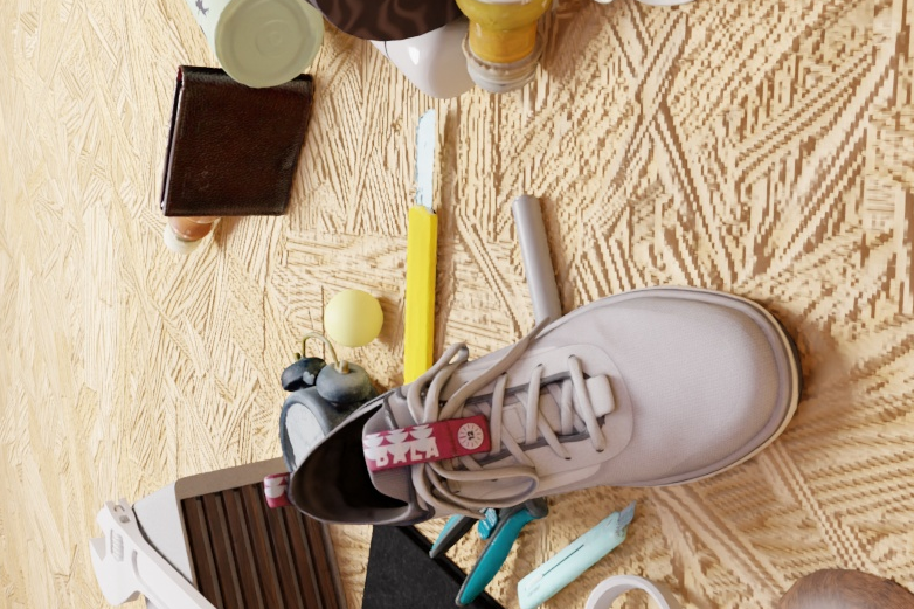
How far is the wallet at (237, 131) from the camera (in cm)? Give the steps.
Edge pixels: (168, 139), (305, 139)
Actual size ≈ 10.1 cm
Size in pixels = 305 - 168 = 137 px
Focal length ≈ 1070 px
Depth = focal length · actual size / size in pixels = 1070 · 10.1 / 137 = 78.9 cm
